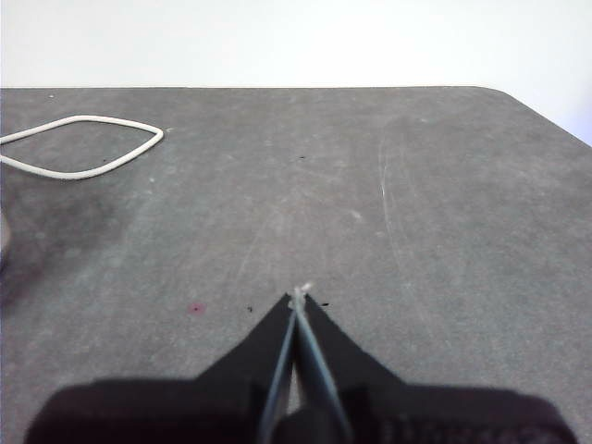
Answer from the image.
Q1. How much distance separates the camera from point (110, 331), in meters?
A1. Looks like 0.269 m.

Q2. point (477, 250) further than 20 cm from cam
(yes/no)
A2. Yes.

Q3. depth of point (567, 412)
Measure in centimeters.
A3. 23.1 cm, roughly.

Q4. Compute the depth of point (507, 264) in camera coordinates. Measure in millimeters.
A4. 336 mm, roughly.

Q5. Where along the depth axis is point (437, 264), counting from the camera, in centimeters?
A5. About 33.4 cm from the camera.

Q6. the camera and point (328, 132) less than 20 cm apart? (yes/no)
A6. No.

